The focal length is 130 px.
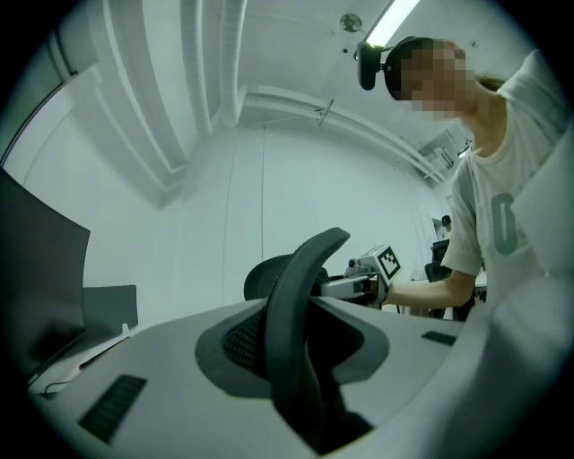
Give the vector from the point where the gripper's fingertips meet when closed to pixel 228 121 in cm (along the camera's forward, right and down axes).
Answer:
(56.2, -37.6, -73.4)

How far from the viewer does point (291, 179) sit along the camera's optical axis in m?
1.293

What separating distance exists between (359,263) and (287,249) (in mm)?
848

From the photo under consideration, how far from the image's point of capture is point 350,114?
4.069 ft

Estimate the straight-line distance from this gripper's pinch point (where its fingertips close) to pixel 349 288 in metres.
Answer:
0.136

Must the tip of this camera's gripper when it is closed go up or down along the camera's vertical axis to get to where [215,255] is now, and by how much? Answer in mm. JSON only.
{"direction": "down", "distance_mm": 134}

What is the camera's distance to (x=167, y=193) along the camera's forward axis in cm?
85.6

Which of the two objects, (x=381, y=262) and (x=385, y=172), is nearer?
(x=381, y=262)

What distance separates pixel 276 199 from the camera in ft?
3.907

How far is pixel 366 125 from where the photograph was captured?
1324mm

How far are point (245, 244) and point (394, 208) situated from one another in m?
1.986

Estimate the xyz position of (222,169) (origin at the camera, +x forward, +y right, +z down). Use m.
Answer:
(1.135, -0.601, -0.565)

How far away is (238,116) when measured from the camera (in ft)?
2.247

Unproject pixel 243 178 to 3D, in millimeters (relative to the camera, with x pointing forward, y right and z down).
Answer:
(1165, -401, -472)

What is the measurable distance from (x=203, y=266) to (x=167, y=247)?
0.321m

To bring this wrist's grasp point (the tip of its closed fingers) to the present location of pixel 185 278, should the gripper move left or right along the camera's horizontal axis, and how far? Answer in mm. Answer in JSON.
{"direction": "left", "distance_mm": 757}

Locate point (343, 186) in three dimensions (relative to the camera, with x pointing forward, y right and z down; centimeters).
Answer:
(145.5, 65.3, -51.1)

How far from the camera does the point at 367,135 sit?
149.8 cm

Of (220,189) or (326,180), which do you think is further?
(326,180)

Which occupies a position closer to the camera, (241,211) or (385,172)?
(241,211)

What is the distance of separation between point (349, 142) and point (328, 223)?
1506 mm

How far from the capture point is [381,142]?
1.581 meters

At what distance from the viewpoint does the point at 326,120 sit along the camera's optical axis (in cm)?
134.5

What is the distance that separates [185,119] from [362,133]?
6.635ft

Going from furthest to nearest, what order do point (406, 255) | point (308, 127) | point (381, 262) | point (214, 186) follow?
point (308, 127) → point (406, 255) → point (214, 186) → point (381, 262)

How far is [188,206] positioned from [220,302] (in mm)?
798

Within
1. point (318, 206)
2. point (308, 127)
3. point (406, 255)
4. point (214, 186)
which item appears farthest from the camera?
point (308, 127)
